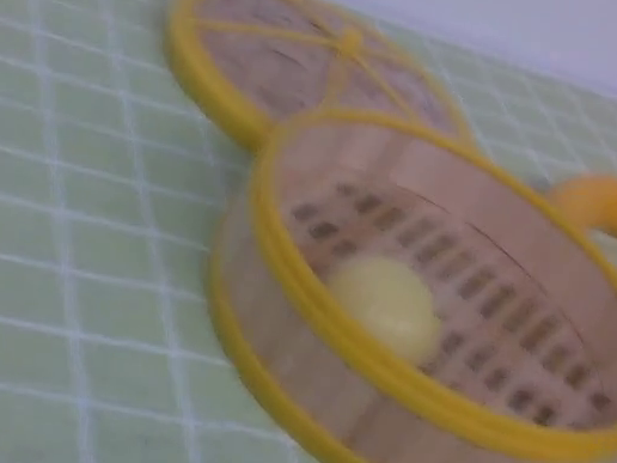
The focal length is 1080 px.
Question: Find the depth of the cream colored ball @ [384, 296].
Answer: 48.2 centimetres.

